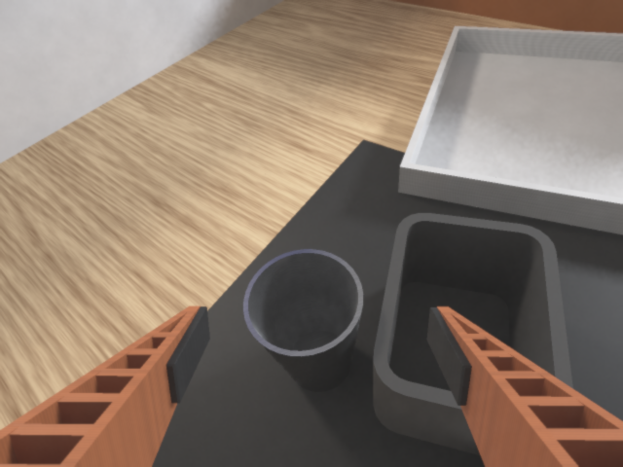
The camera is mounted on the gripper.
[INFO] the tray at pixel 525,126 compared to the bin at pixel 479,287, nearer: The bin
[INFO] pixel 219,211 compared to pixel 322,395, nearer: Pixel 322,395
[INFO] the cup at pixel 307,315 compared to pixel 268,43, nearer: The cup at pixel 307,315
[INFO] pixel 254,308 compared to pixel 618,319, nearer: Pixel 254,308
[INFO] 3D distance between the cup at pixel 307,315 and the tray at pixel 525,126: 35 cm
